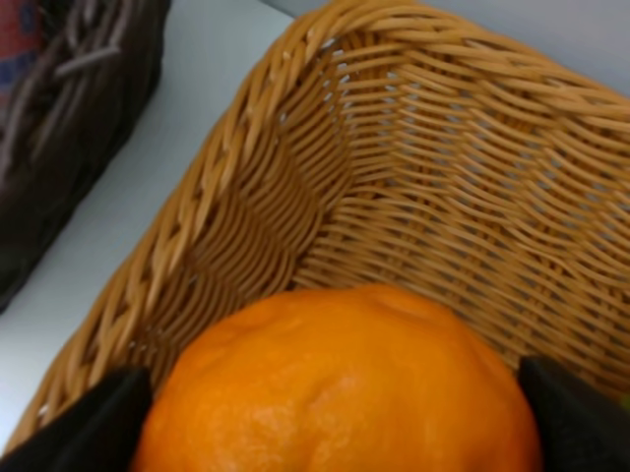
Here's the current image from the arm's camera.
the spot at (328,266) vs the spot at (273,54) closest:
The spot at (273,54).
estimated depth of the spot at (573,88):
19.0 cm.
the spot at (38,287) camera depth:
24.0 cm.
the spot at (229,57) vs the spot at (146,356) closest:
The spot at (146,356).
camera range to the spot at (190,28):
28.4 cm.
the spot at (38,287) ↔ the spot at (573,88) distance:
21.0 cm.
